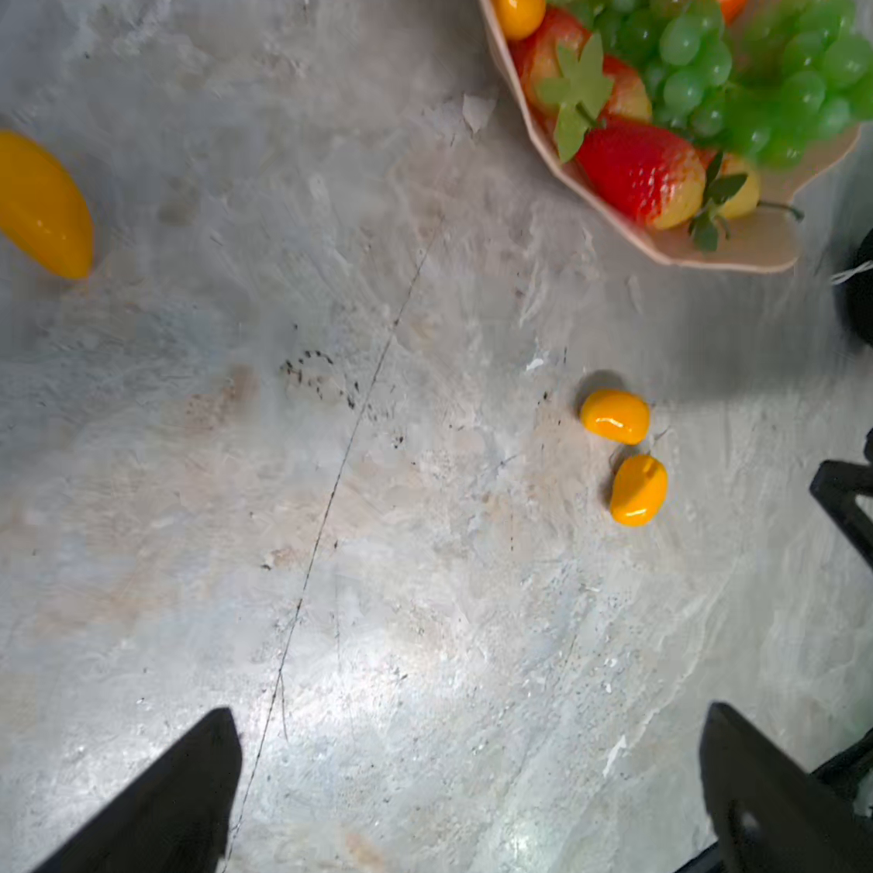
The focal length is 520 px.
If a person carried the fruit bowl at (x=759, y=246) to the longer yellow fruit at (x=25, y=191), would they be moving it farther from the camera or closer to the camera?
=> closer
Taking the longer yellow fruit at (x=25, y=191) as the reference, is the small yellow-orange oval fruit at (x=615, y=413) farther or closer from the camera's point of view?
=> farther
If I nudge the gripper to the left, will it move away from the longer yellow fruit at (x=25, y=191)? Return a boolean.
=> false
